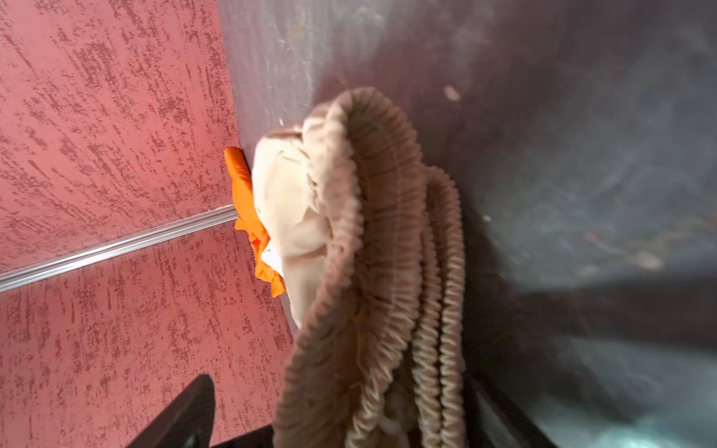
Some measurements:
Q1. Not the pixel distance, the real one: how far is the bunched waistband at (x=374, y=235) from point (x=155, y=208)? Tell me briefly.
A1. It's about 92.6cm.

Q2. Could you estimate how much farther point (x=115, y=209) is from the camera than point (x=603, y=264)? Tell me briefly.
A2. Around 66.5cm deeper.

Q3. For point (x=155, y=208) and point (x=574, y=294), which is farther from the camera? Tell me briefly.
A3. That's point (x=155, y=208).

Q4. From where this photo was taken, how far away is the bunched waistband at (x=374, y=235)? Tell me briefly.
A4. 9.7cm.

